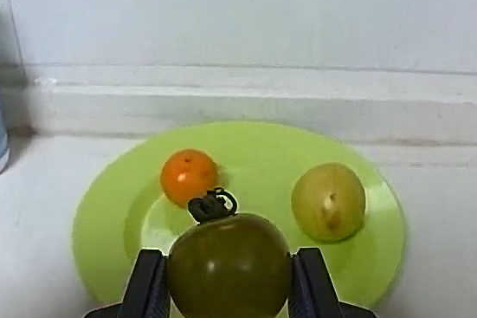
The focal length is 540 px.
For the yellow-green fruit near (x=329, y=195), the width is 4.8 cm.
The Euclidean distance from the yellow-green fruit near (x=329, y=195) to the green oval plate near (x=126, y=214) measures 14.1 cm.
